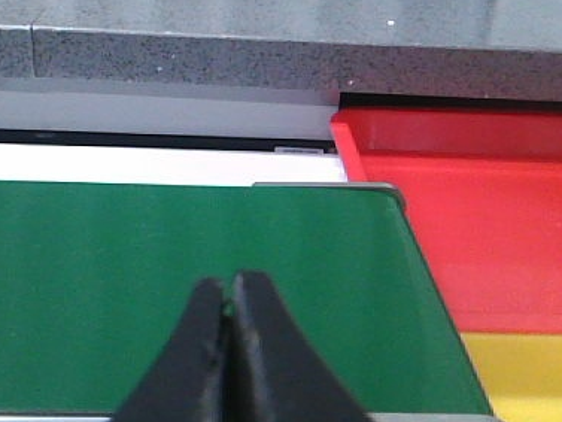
Estimate the left/right move needed to align the gripper with the red tray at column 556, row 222.
A) 212 mm left B) 212 mm right
=> B
What's the approach distance from the fingertips to the red tray?
A) 168 mm B) 680 mm C) 1369 mm D) 338 mm
=> D
